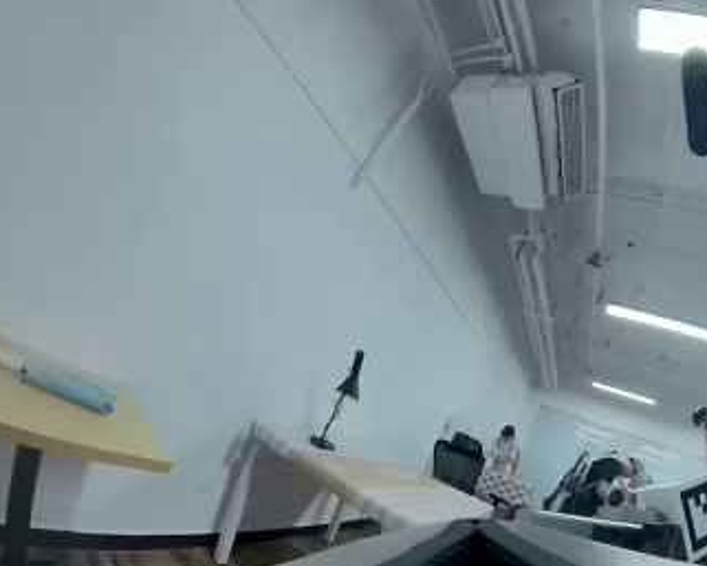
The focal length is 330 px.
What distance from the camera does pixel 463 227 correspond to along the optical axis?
103.67 inches

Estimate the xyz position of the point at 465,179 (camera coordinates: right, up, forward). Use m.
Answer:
(0.834, 0.840, 2.532)

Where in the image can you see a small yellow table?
[95, 434]

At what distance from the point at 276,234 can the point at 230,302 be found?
1.148ft

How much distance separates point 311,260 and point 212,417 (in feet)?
2.76

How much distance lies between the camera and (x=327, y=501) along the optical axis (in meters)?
1.96

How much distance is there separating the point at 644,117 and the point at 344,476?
2.68 metres

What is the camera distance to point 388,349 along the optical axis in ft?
7.33

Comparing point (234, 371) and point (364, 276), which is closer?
point (234, 371)

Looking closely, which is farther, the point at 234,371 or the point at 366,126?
the point at 366,126

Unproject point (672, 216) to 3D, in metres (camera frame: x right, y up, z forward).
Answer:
(2.602, 0.727, 2.019)

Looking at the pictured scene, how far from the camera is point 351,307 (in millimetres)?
1935

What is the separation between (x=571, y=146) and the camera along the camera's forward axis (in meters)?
1.66

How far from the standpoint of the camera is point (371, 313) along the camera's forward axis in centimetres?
205.4

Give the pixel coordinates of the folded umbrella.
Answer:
(53,377)

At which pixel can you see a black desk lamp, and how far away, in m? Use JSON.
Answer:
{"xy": [344, 390], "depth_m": 1.608}

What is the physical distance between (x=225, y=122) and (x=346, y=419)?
1680mm

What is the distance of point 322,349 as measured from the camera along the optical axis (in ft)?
6.01

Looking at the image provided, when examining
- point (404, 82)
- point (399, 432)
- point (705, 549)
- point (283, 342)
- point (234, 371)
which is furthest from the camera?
point (399, 432)

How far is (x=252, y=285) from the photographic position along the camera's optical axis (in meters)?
1.50
